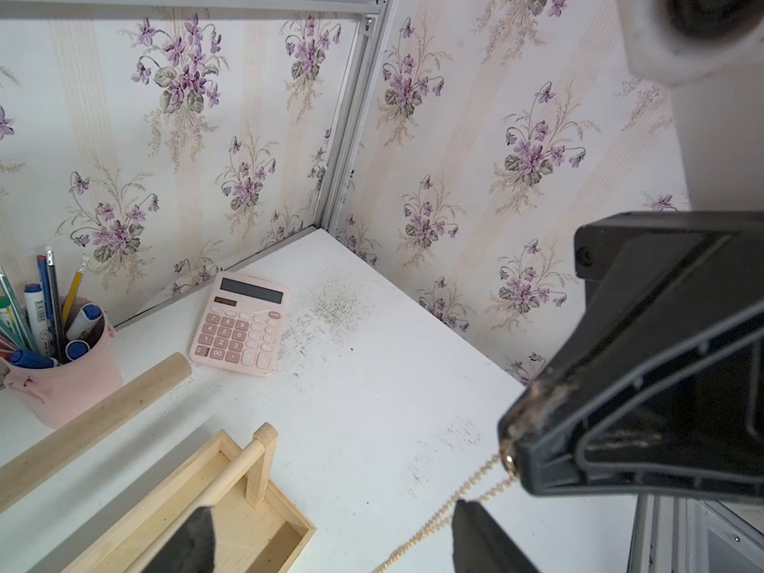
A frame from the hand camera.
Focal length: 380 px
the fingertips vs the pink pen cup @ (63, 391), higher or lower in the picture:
lower
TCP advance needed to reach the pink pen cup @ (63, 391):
9.6 inches
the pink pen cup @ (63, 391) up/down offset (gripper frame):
down by 6.1 inches
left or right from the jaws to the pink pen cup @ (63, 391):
left
